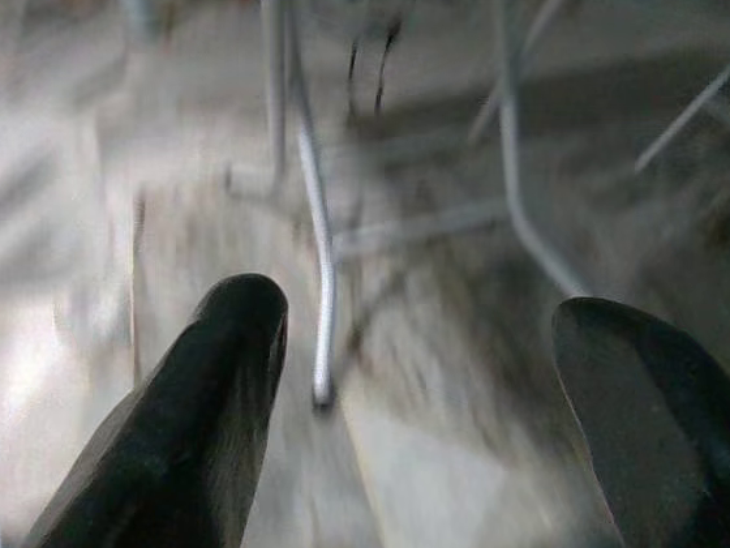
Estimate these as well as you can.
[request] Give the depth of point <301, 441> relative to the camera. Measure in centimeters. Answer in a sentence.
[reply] From where the picture was taken, point <301, 441> is about 80.3 centimeters away.
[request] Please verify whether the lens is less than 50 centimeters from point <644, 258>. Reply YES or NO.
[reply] NO
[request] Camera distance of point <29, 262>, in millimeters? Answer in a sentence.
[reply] Looking through the camera, point <29, 262> is about 1018 millimeters away.
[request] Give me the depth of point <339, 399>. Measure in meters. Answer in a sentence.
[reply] Point <339, 399> has a depth from the camera of 0.843 meters.
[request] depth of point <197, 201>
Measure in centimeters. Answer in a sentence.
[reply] Measured from the camera, point <197, 201> is 111.3 centimeters away.
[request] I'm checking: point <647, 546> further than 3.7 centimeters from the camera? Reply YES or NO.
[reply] YES
